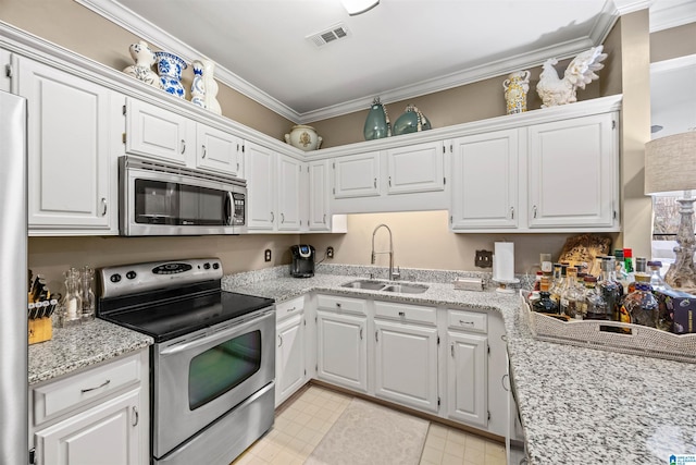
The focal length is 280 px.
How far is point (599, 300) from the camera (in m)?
1.146
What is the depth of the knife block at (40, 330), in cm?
119.3
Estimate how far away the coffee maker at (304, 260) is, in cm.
289.8
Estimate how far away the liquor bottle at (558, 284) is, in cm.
132.0
